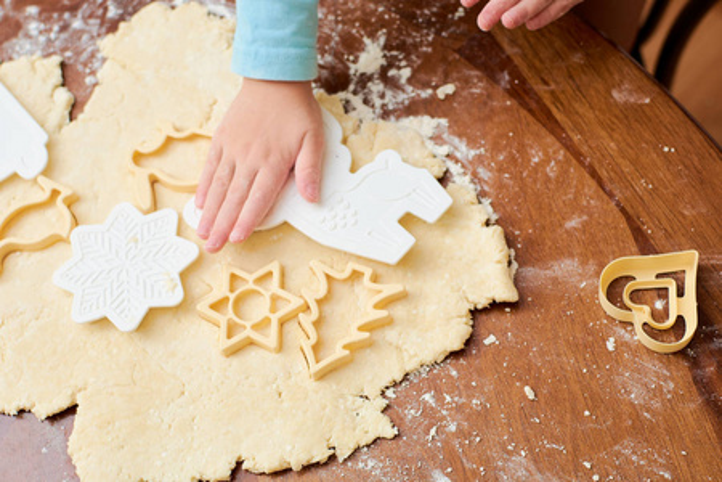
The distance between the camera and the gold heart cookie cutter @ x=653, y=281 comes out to 0.655 meters.
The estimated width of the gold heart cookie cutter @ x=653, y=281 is 0.068 meters.
